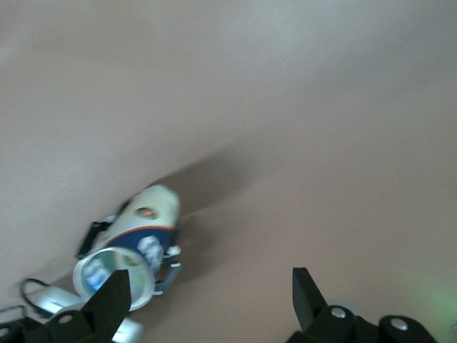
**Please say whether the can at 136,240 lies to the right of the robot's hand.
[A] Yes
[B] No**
[B] No

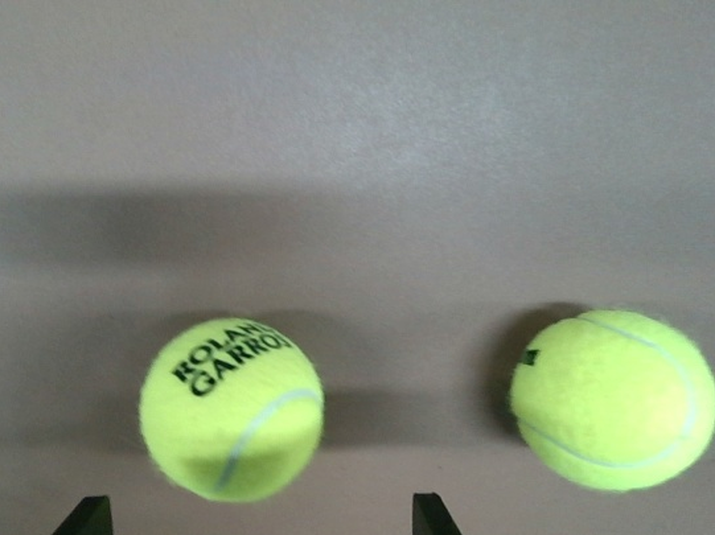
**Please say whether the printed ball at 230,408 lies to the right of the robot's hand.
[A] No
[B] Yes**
[A] No

